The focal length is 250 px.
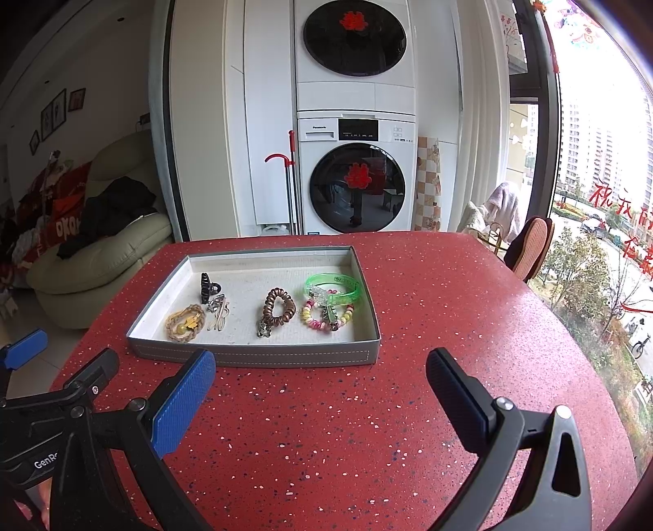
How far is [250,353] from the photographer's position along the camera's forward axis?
23.3 centimetres

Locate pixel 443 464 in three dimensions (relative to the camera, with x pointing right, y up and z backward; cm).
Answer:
(10.2, -15.3, -14.6)

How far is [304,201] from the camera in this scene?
126.8cm

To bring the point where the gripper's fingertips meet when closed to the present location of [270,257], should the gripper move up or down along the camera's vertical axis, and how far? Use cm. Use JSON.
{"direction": "up", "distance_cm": 7.3}

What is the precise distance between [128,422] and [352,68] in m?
1.357

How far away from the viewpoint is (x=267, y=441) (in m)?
0.178

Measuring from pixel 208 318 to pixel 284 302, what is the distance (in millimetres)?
107

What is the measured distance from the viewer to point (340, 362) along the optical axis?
24.3 cm

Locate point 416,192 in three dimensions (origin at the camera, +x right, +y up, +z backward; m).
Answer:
(0.545, 0.484, -1.276)

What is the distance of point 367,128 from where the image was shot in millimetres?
1054

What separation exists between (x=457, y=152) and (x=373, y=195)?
663mm

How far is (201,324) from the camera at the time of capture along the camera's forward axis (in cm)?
29.4

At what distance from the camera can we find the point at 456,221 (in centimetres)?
115.2

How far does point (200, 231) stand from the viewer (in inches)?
42.03

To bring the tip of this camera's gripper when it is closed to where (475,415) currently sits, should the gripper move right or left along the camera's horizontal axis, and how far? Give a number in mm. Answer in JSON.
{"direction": "right", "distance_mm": 47}

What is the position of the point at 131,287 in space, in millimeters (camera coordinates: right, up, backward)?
(-367, -17, -391)

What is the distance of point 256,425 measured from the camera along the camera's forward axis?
192 mm

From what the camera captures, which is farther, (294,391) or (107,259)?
(107,259)

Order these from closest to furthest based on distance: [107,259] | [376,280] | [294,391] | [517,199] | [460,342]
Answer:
1. [294,391]
2. [460,342]
3. [376,280]
4. [517,199]
5. [107,259]

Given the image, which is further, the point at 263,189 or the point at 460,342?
the point at 263,189

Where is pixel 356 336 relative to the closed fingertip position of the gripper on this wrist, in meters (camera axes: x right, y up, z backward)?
(0.040, -0.029, -0.150)

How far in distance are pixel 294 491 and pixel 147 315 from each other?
278mm

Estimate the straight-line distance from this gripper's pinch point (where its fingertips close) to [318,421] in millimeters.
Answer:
111

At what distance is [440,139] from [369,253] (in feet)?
4.071

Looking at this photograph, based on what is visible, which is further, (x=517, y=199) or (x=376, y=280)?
(x=517, y=199)

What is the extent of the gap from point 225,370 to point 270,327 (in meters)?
0.074

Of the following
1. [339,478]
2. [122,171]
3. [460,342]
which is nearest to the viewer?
[339,478]
